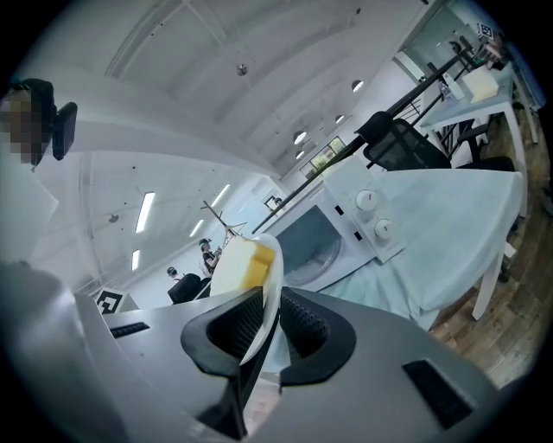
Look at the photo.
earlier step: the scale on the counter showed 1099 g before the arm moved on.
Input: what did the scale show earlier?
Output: the scale showed 1099 g.
Input: Tell me the distance from the viewpoint to the spot at x=238, y=264. Give it in centimetres. Number only.
Output: 12.6
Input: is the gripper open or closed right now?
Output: closed on something
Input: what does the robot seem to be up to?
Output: moving a plate of food near a microwave
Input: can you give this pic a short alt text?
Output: wrist view of a tilted room with a white appliance
